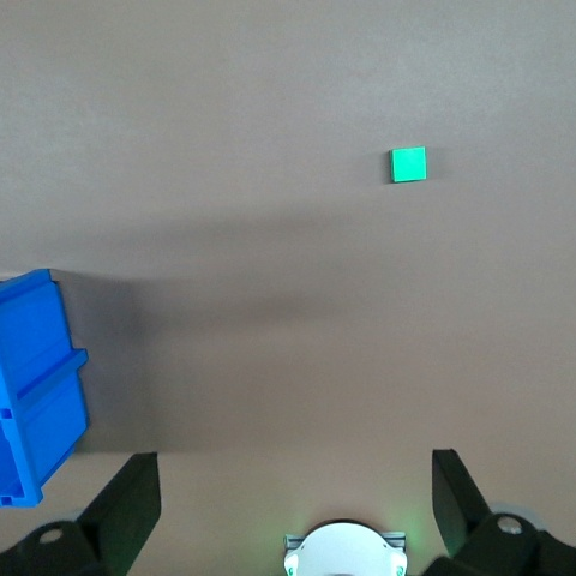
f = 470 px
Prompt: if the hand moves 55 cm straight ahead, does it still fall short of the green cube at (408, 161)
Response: No

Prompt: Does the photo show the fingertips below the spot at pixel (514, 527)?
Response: No.

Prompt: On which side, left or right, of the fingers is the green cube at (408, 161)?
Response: Looks like right.

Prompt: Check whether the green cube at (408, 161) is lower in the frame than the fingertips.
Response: No.

